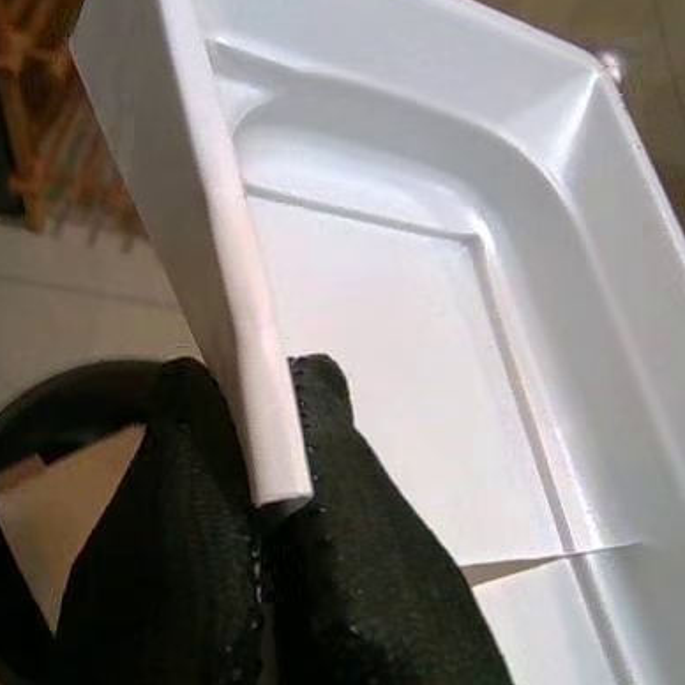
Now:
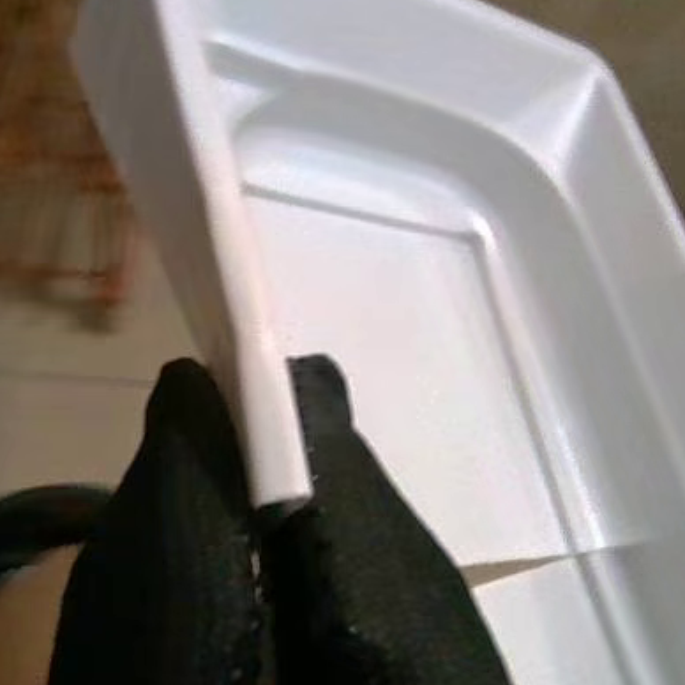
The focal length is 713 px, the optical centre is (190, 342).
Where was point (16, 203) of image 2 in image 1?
hidden
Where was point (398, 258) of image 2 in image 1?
moved
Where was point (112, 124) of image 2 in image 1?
on the gripper
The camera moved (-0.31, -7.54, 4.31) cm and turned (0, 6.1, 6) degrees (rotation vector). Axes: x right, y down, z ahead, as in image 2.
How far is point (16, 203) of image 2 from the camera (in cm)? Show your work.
Match in image 1: hidden, so can't triangulate
Depth ~ 87.0 cm
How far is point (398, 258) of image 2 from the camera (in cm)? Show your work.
Match in image 1: it moved, so can't triangulate
Depth ~ 16.5 cm
